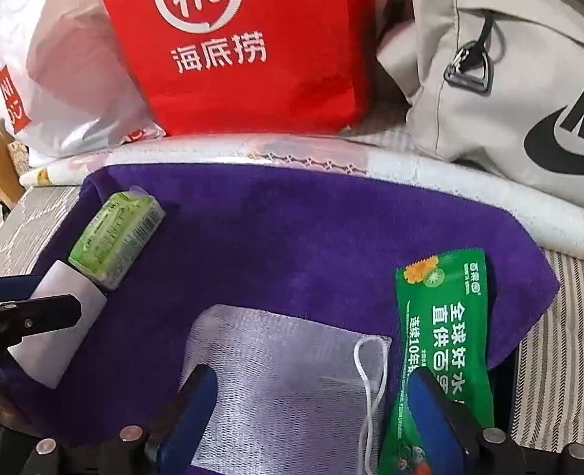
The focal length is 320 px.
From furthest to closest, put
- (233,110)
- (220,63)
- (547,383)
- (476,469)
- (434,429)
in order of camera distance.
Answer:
(233,110), (220,63), (547,383), (434,429), (476,469)

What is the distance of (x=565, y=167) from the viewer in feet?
0.50

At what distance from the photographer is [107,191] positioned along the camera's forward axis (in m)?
0.25

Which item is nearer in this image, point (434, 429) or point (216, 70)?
point (434, 429)

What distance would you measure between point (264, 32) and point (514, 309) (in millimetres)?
249

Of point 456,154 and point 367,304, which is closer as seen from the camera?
point 367,304

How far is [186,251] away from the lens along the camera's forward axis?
216 mm

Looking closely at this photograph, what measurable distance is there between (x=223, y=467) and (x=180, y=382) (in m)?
0.05

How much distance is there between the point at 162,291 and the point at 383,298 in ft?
0.47

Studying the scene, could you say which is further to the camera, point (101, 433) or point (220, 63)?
point (220, 63)

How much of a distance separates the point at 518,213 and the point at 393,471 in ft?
0.54

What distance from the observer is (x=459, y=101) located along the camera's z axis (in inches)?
7.07

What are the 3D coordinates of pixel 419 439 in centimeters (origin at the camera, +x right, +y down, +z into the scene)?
(5.5, 8.6, 10.9)

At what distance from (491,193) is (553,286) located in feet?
0.23

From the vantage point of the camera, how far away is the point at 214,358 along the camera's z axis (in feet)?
0.51

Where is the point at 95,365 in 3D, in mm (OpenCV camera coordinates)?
(-133, 78, 169)

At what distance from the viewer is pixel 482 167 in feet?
0.63

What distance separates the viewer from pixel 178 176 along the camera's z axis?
230mm

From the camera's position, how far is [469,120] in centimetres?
18.1

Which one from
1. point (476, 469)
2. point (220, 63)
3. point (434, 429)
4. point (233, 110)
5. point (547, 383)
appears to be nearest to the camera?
point (476, 469)

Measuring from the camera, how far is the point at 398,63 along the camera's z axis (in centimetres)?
21.1

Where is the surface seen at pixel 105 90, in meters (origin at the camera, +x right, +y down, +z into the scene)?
(-0.212, -0.175, 0.288)

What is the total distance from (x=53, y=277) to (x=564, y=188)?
36.6cm
